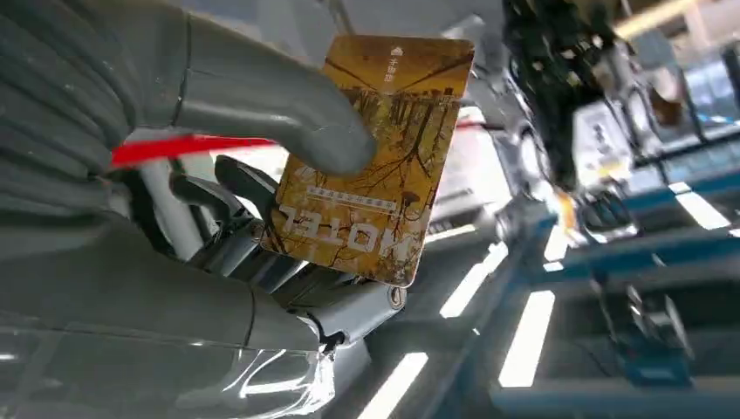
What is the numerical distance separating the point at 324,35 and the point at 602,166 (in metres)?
1.361

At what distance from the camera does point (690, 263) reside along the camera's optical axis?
3.393 meters

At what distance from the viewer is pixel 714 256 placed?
10.903 ft

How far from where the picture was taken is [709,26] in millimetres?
2091

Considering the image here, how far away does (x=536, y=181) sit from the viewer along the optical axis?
5.923 ft

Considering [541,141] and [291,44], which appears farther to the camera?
[541,141]

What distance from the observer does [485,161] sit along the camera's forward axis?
7.302 metres

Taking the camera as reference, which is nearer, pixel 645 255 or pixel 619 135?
pixel 619 135

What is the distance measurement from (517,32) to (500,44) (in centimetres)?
9.2

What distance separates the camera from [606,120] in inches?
67.61

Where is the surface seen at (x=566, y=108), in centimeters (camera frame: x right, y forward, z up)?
(92.6, 177.1, 49.1)

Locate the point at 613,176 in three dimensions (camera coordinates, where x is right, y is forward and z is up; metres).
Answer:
(1.123, 1.736, 0.166)

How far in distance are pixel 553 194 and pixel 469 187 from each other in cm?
583.8

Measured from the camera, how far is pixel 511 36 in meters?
1.813

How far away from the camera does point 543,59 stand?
1763mm

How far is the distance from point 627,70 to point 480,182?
5704mm

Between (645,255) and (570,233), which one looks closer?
(570,233)
